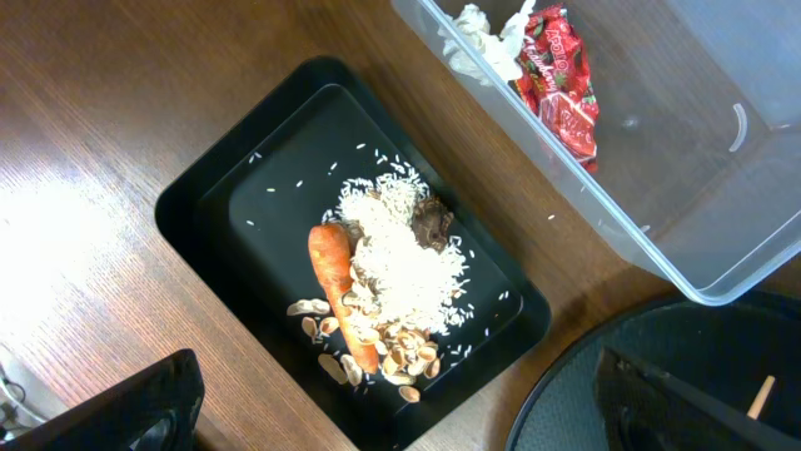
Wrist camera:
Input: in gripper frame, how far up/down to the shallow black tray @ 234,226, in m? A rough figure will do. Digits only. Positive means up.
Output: -0.08
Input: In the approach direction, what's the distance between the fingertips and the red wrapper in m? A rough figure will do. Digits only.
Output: 0.26
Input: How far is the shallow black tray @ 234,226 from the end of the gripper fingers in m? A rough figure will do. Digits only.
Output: 0.28
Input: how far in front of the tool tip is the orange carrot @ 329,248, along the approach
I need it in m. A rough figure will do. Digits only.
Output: 0.20
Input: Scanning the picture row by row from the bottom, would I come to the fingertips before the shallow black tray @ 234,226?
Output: yes
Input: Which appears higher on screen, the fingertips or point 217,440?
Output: the fingertips
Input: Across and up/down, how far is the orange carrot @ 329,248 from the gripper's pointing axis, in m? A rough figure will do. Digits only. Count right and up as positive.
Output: (-0.05, -0.08)
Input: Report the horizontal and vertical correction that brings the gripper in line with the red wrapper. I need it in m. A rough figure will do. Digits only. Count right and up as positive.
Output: (0.12, 0.03)
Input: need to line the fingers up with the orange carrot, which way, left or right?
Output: left
